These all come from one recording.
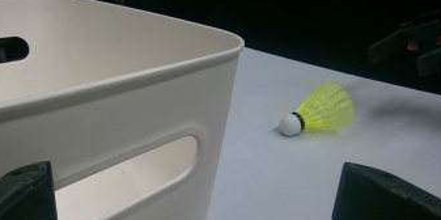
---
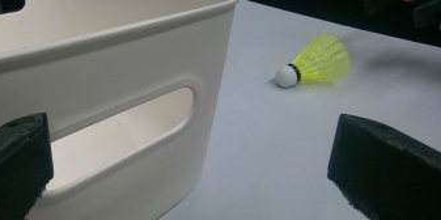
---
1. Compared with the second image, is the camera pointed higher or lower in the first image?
higher
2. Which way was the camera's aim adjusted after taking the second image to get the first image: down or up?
up
